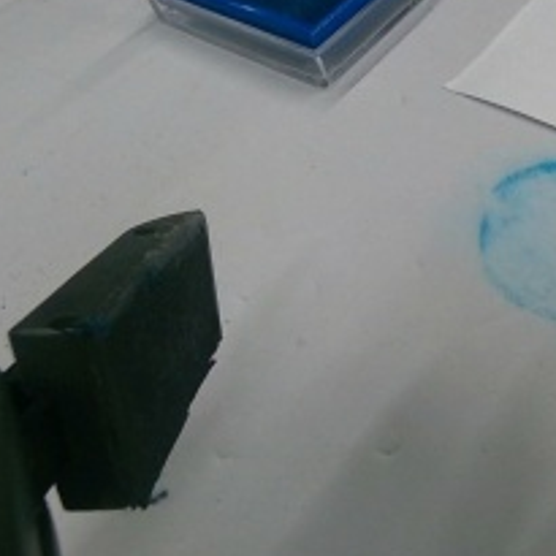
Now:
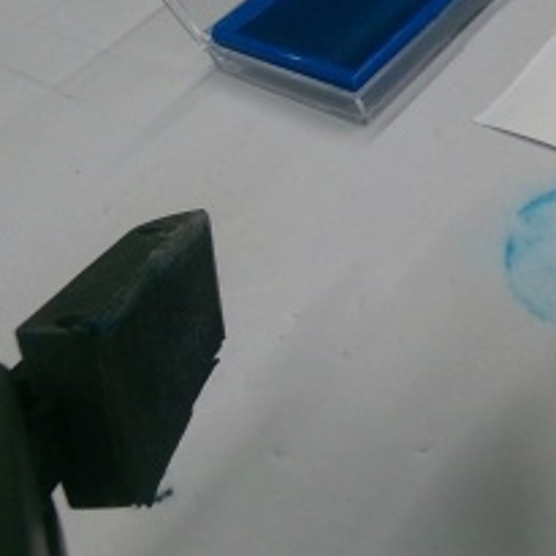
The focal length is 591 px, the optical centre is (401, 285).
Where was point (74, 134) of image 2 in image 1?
out of view
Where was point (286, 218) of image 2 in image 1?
[234, 187]
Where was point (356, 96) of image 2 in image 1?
[316, 54]
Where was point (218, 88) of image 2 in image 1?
[158, 39]
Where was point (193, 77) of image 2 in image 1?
[130, 26]
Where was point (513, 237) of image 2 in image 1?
[488, 216]
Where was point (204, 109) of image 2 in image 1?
[143, 63]
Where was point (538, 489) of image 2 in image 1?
[516, 497]
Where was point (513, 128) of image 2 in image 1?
[488, 97]
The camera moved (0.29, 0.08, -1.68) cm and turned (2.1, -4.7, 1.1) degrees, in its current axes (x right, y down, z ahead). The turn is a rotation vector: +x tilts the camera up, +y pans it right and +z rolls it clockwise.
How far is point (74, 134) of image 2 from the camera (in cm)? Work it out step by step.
Match in image 1: out of view, so can't triangulate
Depth ~ 24.7 cm
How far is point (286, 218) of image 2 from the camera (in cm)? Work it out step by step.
Match in image 1: (234, 187)
Lens distortion: small
Corrected for the turn = (234, 187) rotated by (-2.1, 4.7, -1.1) degrees = (284, 214)
Parallax in y = 214 - 218 = -4 px, too small to triangulate
Depth ~ 19.3 cm
